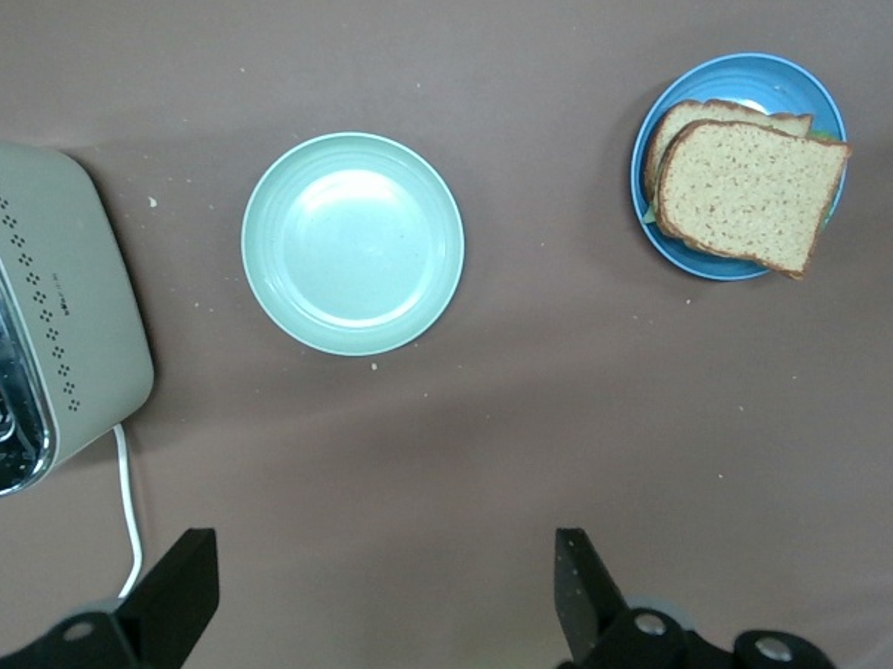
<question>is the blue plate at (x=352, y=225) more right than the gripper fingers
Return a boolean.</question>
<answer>false</answer>
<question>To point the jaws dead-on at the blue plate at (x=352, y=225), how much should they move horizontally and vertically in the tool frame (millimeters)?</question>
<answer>left: 56 millimeters, then up: 120 millimeters</answer>
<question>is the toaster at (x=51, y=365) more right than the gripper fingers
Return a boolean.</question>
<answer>false</answer>
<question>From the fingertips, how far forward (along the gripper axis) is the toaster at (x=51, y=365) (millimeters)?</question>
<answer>224 millimeters</answer>
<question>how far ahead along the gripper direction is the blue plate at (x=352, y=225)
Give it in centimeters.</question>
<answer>37.4 centimeters</answer>
